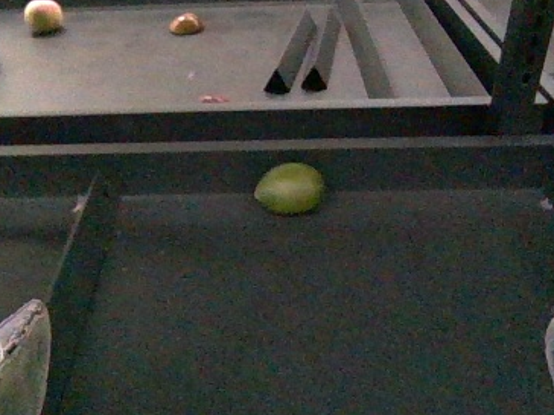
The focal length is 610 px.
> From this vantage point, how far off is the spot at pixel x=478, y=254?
Around 74.1 cm.
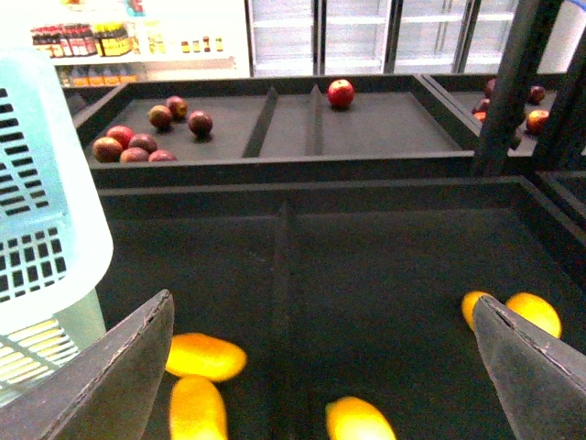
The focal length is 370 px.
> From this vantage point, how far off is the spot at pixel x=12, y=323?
Around 19.1 cm.
